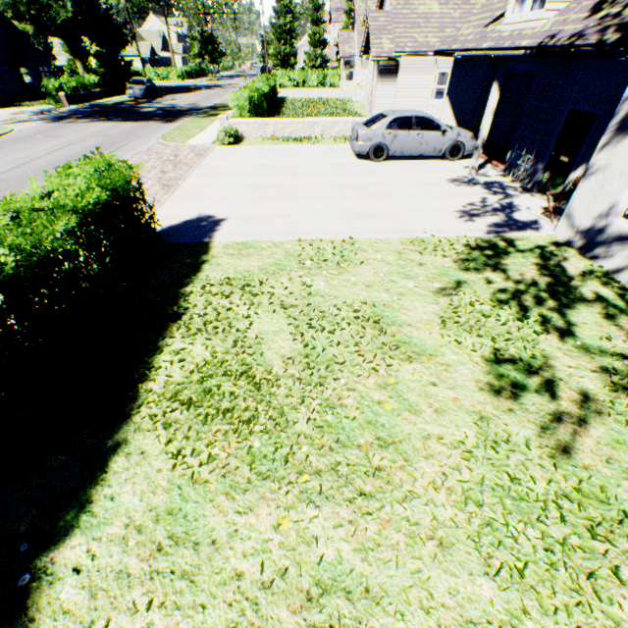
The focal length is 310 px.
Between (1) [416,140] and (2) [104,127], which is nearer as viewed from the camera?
(1) [416,140]

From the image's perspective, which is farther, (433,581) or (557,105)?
(557,105)

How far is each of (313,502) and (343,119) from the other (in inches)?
692

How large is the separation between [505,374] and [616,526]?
177 cm

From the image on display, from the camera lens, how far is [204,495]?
121 inches

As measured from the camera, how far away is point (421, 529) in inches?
112

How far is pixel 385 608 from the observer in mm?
2404

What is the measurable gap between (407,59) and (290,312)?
68.4 feet

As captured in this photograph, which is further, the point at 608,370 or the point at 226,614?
the point at 608,370

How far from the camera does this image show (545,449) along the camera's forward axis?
11.2ft

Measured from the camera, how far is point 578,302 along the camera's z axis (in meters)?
5.41

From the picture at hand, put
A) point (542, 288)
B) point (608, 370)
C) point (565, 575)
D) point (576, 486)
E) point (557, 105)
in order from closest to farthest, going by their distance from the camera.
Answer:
1. point (565, 575)
2. point (576, 486)
3. point (608, 370)
4. point (542, 288)
5. point (557, 105)

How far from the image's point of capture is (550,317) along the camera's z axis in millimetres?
5062

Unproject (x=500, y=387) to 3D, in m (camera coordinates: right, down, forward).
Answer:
(2.41, 0.94, 4.05)

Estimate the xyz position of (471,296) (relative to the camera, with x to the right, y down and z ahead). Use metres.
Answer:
(2.79, -0.30, 5.56)

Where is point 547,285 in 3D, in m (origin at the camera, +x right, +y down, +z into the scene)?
(4.33, -0.54, 5.83)

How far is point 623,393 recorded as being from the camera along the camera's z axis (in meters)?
3.96

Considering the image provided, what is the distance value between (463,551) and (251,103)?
19.4 meters

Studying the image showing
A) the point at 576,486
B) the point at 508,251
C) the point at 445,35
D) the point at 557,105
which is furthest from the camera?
the point at 445,35

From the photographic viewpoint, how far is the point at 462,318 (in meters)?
5.11

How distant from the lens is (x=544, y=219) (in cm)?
810

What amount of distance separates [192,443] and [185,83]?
62.2m

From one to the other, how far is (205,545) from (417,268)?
18.1ft
